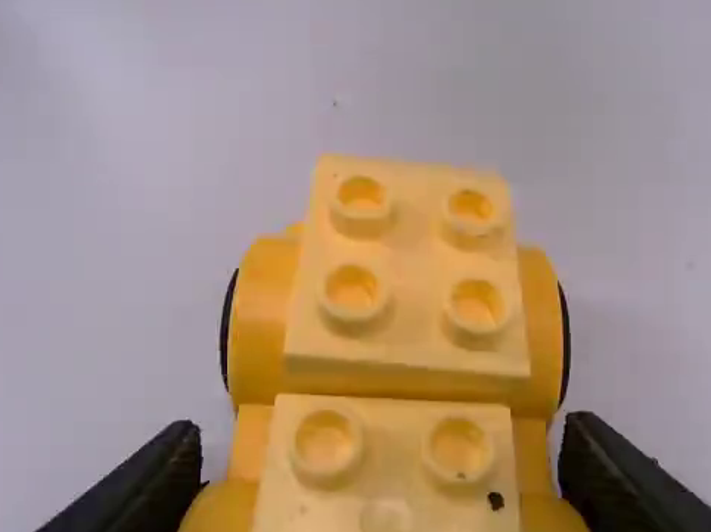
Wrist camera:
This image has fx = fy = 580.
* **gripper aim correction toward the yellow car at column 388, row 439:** right 0 millimetres, up 17 millimetres
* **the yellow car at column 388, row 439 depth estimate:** 75 millimetres
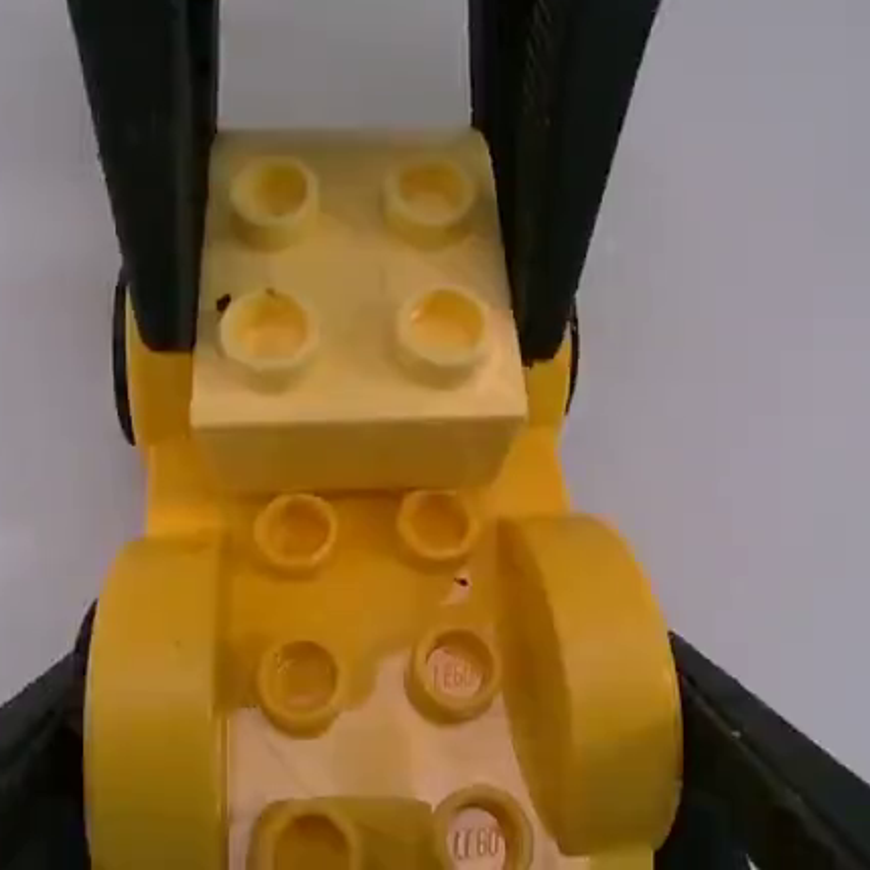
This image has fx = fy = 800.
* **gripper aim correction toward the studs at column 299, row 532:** left 9 millimetres, up 22 millimetres
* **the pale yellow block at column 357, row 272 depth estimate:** 81 millimetres
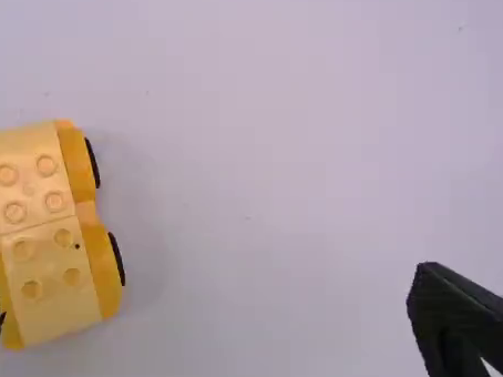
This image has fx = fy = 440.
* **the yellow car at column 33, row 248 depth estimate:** 174 millimetres
